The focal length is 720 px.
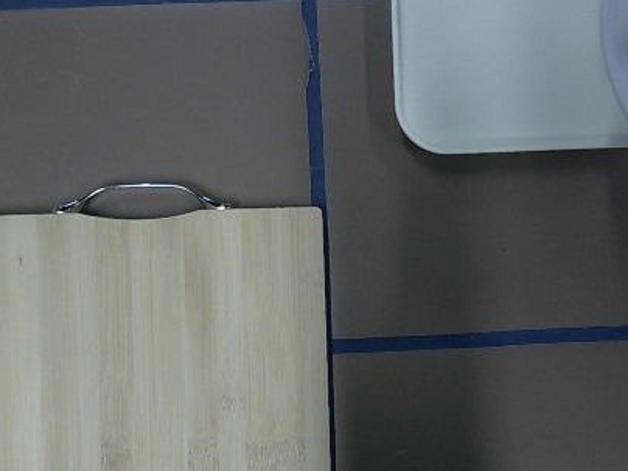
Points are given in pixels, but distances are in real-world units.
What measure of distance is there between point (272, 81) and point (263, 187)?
0.071 meters

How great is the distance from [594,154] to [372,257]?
16.6 cm

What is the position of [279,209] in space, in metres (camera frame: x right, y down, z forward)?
(-0.023, -0.017, 0.476)

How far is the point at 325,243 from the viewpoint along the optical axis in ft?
1.595

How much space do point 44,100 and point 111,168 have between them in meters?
0.063

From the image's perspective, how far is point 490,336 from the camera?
1.588 ft

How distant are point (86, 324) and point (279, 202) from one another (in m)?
0.149

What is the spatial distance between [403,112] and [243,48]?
11.5 centimetres

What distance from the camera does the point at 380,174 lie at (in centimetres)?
48.9

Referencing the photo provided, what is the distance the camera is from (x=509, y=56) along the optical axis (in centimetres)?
49.0

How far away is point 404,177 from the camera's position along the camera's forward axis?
489 millimetres

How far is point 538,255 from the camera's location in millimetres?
487

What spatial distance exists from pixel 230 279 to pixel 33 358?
13.7 cm

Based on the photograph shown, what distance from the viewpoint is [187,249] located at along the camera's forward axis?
47.1 cm

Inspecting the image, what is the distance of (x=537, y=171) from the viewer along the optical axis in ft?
1.608

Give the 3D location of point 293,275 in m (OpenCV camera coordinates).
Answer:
(-0.014, 0.027, 0.472)

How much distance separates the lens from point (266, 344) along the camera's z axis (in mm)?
469

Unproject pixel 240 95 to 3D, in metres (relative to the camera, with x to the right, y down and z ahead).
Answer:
(-0.049, -0.093, 0.491)
